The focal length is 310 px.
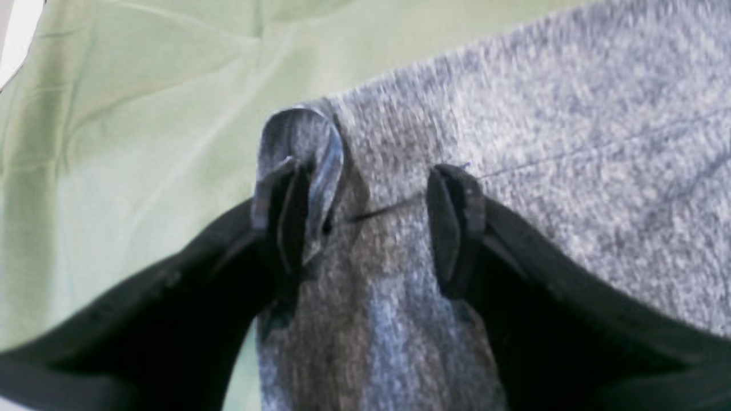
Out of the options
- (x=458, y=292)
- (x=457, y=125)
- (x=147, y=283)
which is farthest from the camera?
(x=457, y=125)

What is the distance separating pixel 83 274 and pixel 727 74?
292 millimetres

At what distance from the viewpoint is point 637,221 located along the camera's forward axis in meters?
0.102

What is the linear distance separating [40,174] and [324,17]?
0.191m

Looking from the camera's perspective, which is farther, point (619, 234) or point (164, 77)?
point (164, 77)

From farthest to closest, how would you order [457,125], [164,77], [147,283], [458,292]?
[164,77], [457,125], [458,292], [147,283]

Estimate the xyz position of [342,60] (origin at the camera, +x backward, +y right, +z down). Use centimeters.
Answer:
(-14.2, -1.3, -6.8)

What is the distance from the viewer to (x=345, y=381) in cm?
10.5

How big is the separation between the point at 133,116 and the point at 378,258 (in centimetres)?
16.4

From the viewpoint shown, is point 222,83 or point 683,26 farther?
point 222,83

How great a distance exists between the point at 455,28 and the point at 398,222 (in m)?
0.085

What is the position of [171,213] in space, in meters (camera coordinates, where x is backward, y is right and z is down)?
(-0.153, -0.099, 0.002)

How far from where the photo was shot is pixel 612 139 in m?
0.108

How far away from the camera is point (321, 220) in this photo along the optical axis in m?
0.119

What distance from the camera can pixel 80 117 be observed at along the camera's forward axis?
18.6 centimetres

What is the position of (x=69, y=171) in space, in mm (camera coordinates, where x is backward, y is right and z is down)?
(-179, -177, -22)

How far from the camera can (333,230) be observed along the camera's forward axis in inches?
4.76

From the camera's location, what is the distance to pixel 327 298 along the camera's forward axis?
4.43 inches

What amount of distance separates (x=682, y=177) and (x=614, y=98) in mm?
34

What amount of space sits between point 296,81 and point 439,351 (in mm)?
129

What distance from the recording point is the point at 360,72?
138 millimetres

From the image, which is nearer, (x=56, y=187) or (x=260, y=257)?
(x=260, y=257)

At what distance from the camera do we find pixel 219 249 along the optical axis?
7.1 centimetres
